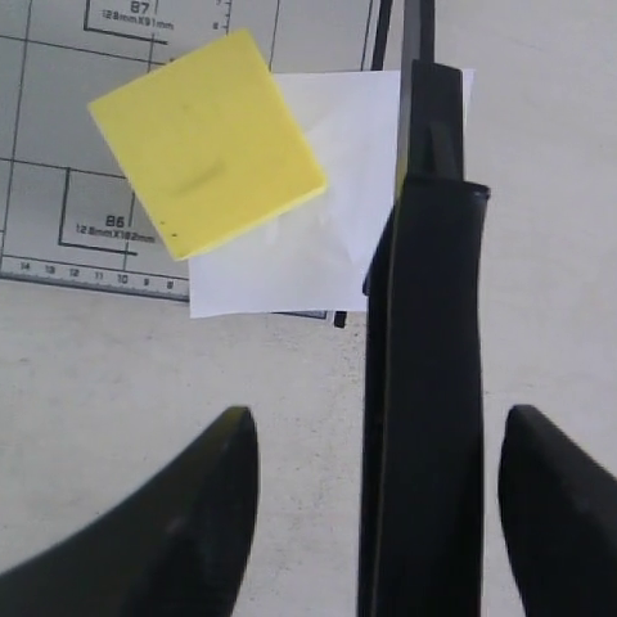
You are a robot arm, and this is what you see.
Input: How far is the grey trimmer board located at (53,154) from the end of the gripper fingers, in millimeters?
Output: The fingertips are 225 millimeters from the grey trimmer board located at (53,154).
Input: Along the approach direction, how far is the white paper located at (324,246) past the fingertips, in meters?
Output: Looks like 0.169 meters.
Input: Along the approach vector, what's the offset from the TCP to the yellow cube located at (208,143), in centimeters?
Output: About 12.3 centimeters, forward only.
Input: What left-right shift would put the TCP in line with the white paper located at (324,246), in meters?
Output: I'd say 0.024 meters left.
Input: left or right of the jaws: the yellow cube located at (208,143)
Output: Looks like left.
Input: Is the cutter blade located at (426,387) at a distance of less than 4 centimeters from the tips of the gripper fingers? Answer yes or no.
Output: Yes.
